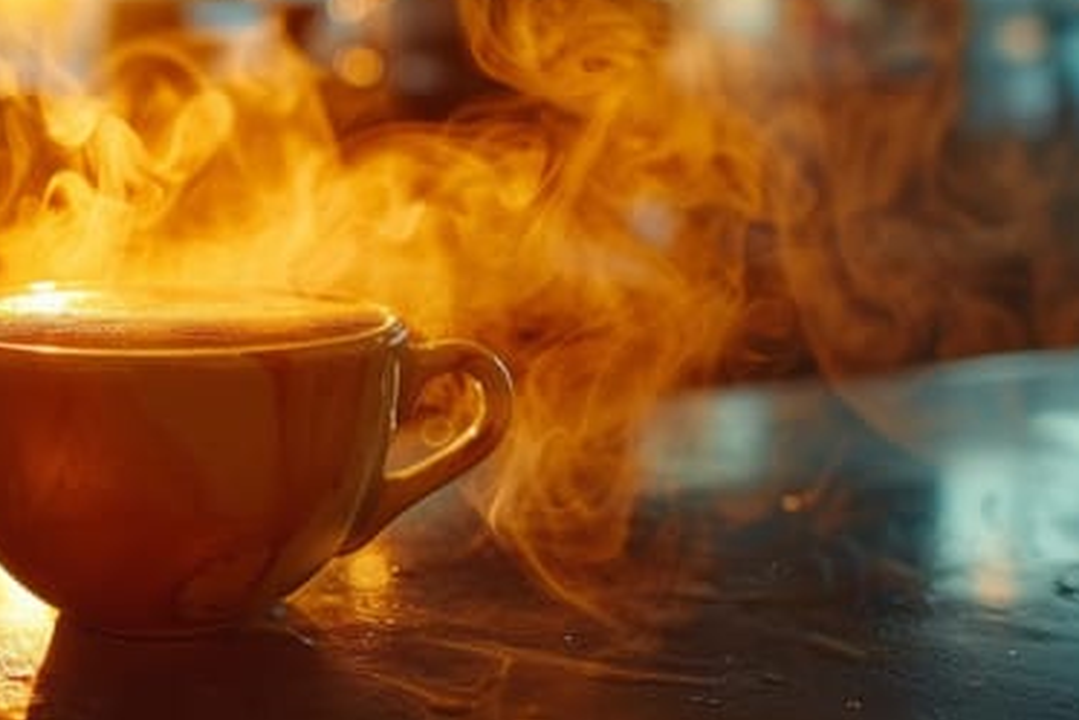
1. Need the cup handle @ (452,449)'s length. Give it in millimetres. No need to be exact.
around 52 mm
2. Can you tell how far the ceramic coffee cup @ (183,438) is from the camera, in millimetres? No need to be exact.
around 366 mm
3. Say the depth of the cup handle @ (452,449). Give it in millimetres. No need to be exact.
around 416 mm
